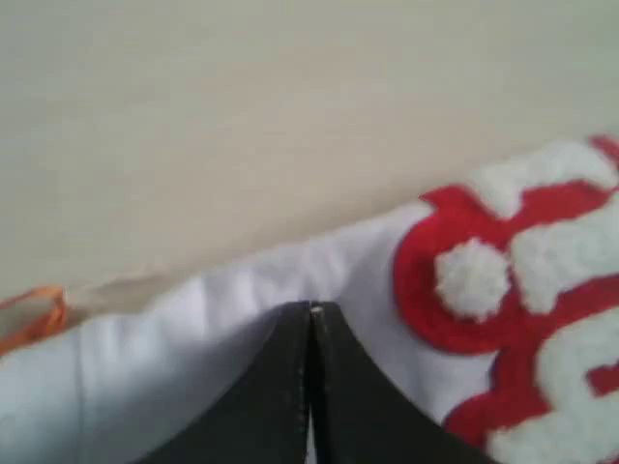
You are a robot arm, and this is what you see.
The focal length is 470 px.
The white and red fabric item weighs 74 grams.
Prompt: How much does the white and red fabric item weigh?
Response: It weighs 74 grams.

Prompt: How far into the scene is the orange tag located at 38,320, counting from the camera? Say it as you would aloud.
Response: fourteen centimetres

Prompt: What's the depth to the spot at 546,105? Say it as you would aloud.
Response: nineteen centimetres

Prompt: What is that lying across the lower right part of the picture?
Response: White fabric with red markings

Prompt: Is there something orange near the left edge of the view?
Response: Yes, there is.

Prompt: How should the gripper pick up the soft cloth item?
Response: Pinch a fold of the cloth gently and lift it slowly so it doesn't slip or snag.

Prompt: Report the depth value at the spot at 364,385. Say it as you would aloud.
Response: eight centimetres

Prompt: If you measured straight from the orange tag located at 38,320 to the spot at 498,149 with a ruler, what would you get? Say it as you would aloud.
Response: seventeen centimetres

